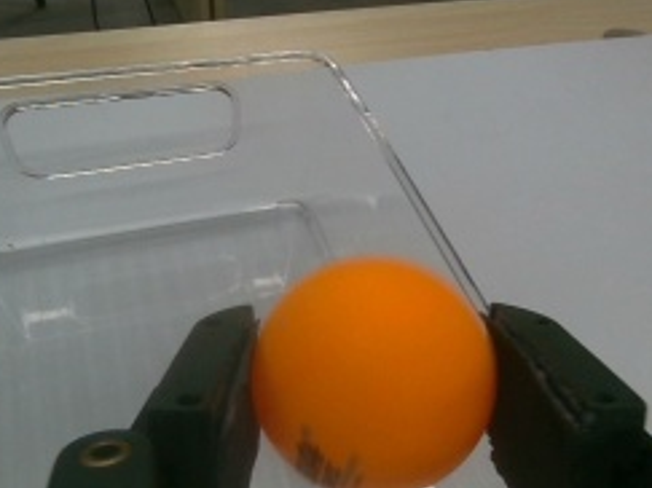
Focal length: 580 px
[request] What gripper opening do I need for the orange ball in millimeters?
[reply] 35 millimetres.
